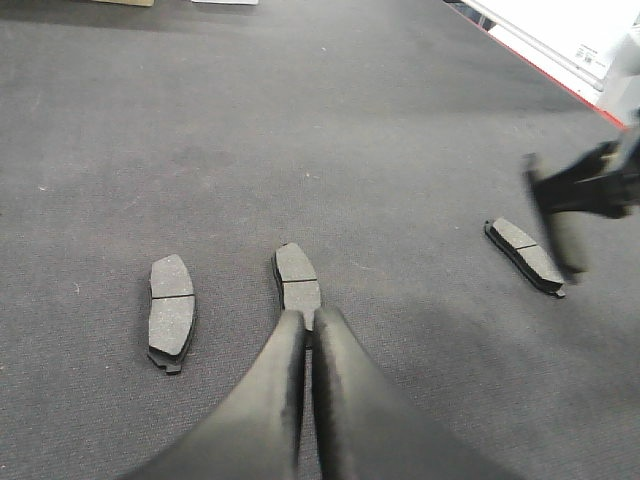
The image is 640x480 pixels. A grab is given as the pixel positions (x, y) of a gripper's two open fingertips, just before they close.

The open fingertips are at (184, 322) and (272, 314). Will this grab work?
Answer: No

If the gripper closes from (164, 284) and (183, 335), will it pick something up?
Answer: No

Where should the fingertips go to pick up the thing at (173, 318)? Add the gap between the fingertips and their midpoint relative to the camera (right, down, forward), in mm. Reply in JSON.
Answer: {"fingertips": [[136, 310], [208, 306]], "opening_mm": 56, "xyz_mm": [-109, 73, 403]}

